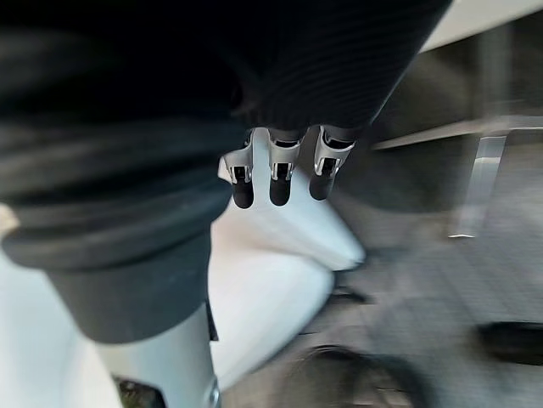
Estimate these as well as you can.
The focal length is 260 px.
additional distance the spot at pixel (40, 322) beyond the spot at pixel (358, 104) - 53.5 centimeters
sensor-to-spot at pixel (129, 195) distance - 5.1 centimeters
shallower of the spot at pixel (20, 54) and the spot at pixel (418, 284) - The spot at pixel (20, 54)
